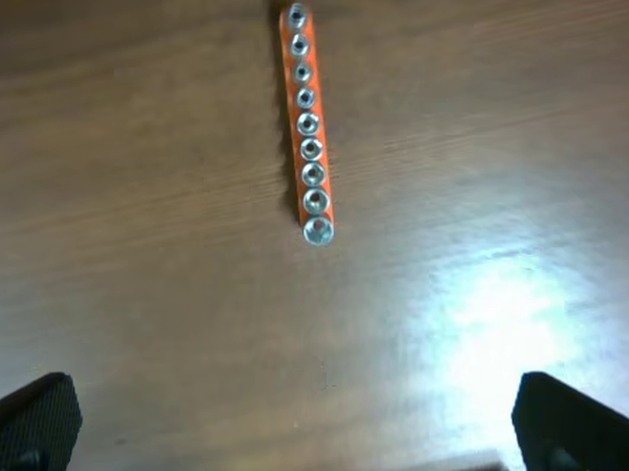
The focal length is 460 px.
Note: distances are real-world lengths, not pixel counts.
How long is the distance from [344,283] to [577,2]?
197 millimetres

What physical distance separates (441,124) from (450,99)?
14 mm

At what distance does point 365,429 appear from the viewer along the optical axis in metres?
0.313

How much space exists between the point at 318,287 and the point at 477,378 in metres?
0.126

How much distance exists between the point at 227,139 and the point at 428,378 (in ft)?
0.654

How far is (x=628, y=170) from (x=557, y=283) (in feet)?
0.251

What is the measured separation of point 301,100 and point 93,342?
0.640 feet

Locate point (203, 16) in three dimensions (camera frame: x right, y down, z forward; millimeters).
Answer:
(-57, -113, 230)

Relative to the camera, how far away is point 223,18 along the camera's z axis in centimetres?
23.1

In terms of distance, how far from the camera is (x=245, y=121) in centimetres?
24.7

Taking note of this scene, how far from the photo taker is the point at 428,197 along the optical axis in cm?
26.8

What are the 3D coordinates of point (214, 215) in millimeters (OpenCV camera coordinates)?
(-58, -11, 261)

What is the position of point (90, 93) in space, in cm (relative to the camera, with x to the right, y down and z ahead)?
(-12.0, -7.6, 23.6)

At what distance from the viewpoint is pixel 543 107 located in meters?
0.258

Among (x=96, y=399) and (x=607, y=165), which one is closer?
(x=607, y=165)

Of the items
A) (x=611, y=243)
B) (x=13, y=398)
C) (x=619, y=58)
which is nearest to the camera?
(x=13, y=398)

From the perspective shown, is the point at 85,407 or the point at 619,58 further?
the point at 85,407

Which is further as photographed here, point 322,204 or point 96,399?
point 96,399

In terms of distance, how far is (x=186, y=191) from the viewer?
0.256m

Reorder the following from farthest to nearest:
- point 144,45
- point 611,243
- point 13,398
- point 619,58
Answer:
point 611,243
point 619,58
point 144,45
point 13,398

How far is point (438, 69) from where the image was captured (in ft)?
0.812

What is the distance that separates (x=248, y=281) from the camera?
0.903ft

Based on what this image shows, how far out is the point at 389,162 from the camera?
26.0 centimetres
